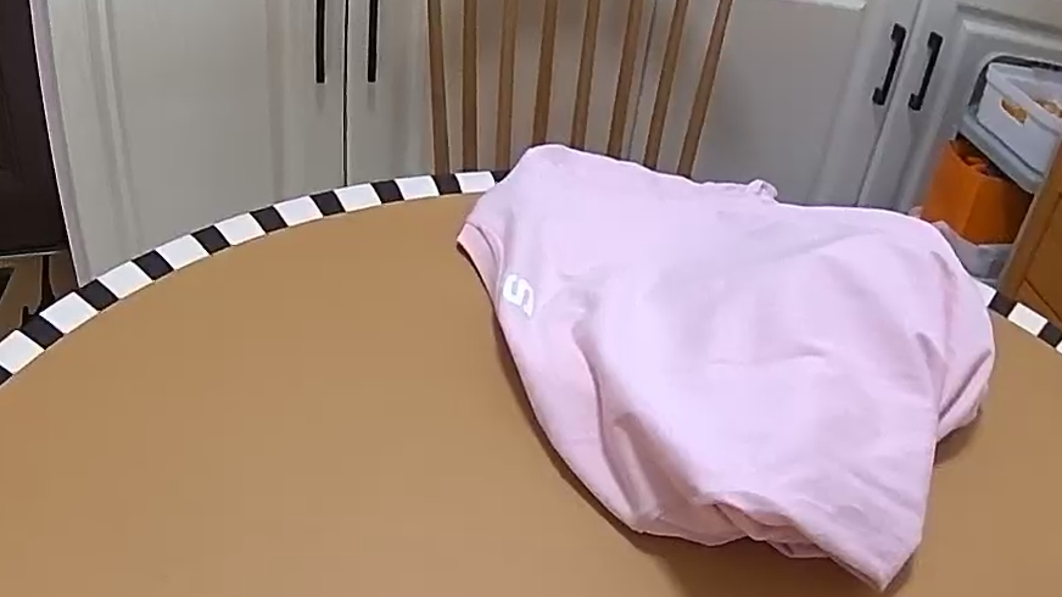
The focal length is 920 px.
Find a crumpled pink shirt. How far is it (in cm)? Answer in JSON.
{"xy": [726, 347], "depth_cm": 47.5}
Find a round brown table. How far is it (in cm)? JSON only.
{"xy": [214, 445], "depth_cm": 44.1}
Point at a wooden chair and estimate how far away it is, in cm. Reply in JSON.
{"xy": [586, 31], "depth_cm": 117.3}
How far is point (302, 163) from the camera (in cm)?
128.8
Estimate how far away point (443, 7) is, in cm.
111.0
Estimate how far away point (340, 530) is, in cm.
41.7
